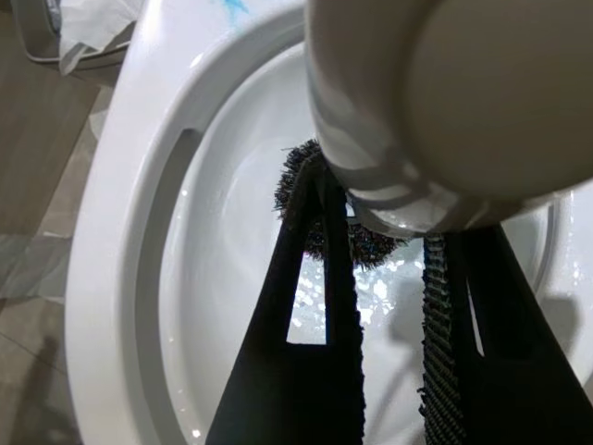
point (262, 24) depth = 0.410 m
point (166, 373) depth value = 0.492 m
depth of point (83, 117) = 0.904 m
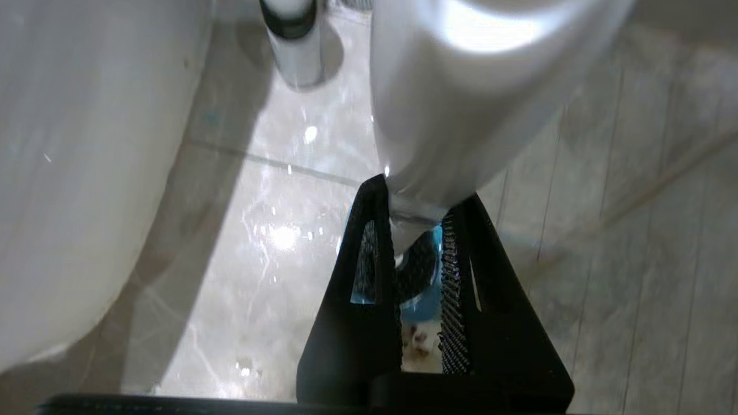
point (339, 100) depth = 0.560 m
point (117, 158) depth value = 0.407 m
depth of point (614, 308) = 0.544 m
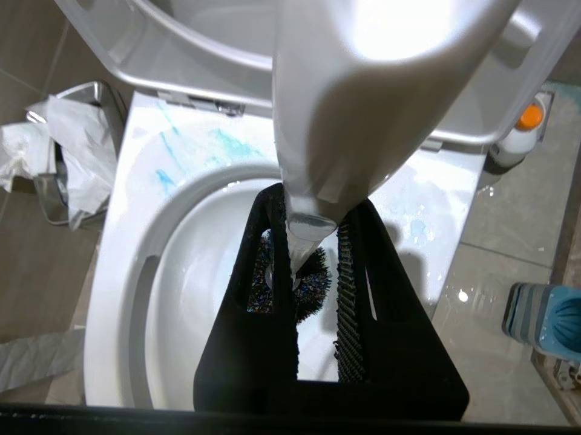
point (55, 43) depth = 0.662 m
point (208, 275) depth value = 0.566 m
depth of point (137, 354) = 0.474 m
